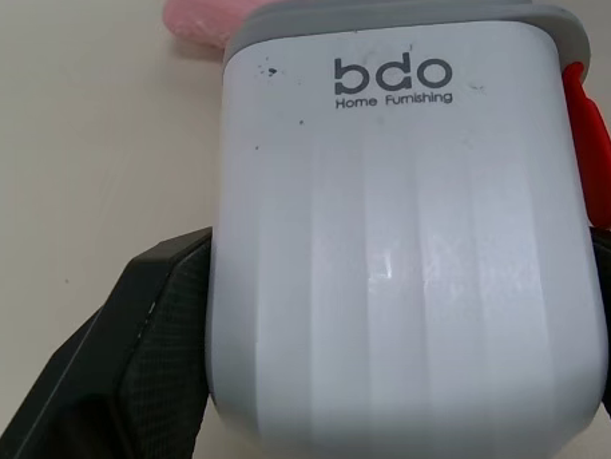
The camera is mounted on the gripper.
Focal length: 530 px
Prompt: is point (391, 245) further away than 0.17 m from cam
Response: No

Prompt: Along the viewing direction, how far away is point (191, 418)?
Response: The camera sees point (191, 418) at a depth of 0.079 m.

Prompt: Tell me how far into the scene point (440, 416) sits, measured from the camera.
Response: The distance between the camera and point (440, 416) comes out to 0.066 m.

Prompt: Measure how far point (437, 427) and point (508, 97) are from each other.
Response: A string stretched from point (437, 427) to point (508, 97) would measure 0.052 m.

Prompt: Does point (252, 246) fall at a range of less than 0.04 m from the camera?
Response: No

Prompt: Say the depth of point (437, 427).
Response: The depth of point (437, 427) is 0.066 m.

